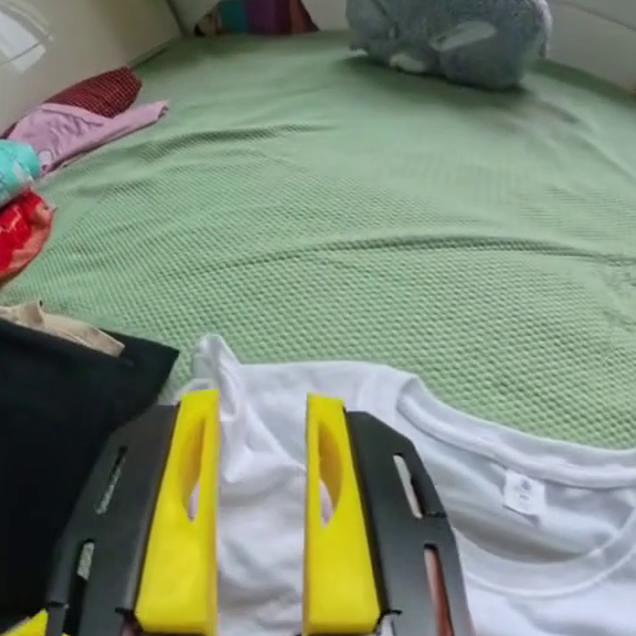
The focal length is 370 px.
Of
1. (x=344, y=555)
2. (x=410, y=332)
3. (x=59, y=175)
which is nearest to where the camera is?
(x=344, y=555)

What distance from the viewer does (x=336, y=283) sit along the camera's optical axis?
0.338 meters

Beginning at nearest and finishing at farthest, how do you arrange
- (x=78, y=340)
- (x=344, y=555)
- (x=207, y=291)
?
1. (x=344, y=555)
2. (x=78, y=340)
3. (x=207, y=291)

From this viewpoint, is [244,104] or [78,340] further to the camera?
[244,104]

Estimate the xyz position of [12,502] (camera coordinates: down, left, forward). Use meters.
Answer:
(0.104, 0.189, 0.158)

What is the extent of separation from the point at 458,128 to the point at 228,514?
2.052ft

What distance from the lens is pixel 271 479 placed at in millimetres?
216

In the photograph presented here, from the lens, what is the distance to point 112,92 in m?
0.772

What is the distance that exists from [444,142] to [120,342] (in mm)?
516

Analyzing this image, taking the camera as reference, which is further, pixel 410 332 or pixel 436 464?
pixel 410 332

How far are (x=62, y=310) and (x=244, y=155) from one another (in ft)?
1.100

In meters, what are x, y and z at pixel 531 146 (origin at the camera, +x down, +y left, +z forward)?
(-0.289, -0.341, 0.531)

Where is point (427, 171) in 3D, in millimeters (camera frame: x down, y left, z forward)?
(-192, -141, 466)

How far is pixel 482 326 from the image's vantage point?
29.9 centimetres

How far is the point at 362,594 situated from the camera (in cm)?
5.6

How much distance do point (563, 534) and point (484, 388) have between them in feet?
0.384

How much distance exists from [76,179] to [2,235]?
18.4 cm

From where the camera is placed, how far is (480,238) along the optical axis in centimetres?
36.8

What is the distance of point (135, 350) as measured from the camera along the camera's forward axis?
0.257 m

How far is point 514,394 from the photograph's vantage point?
257 millimetres

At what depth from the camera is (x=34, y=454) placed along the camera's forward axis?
17.5 centimetres

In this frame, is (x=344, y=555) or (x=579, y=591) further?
(x=579, y=591)

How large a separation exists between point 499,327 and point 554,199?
0.874 feet
